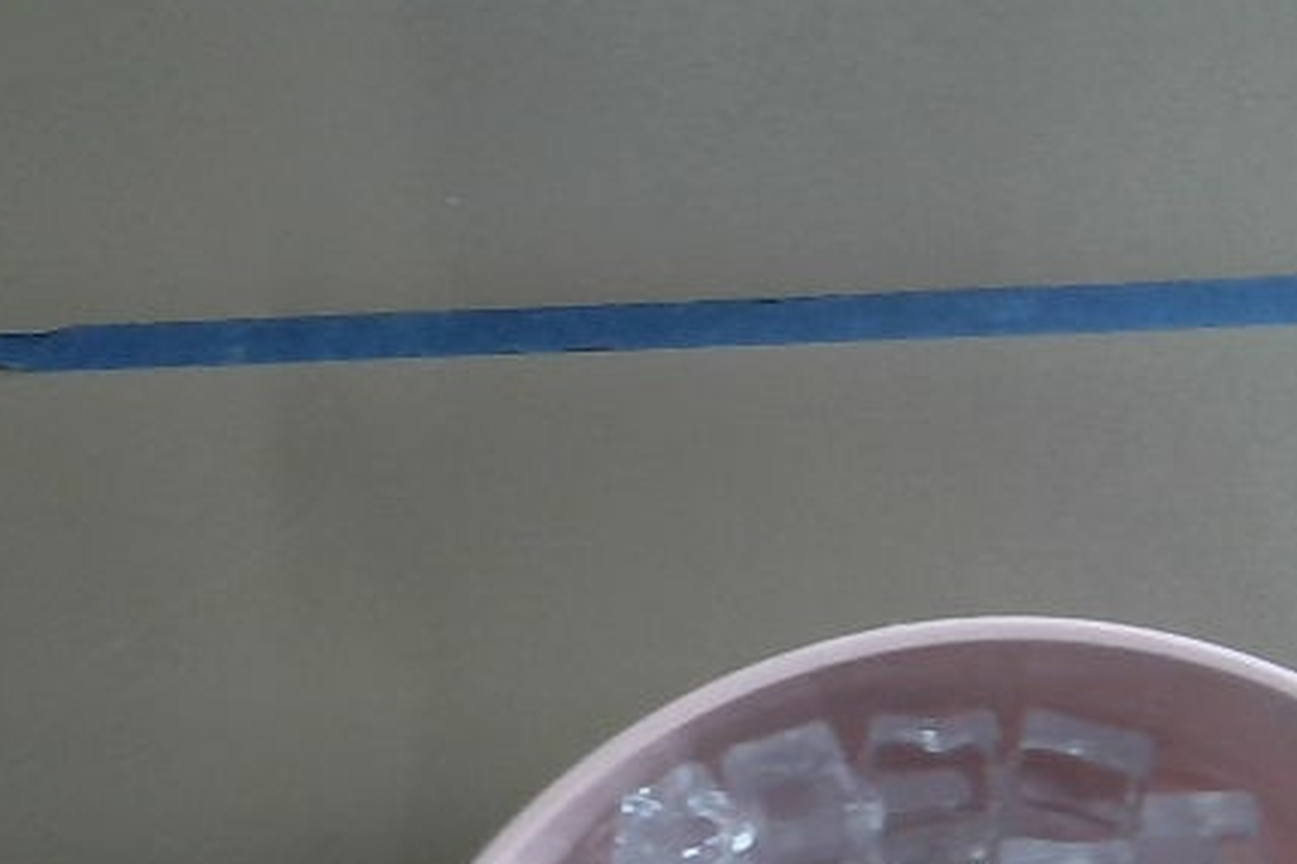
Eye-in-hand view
Input: If the ice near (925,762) were pushed sideways toward the image's middle, would it go left or right?
Output: left
Input: Compared with the right side of the image, does the left side show less or more of the ice?
Output: less
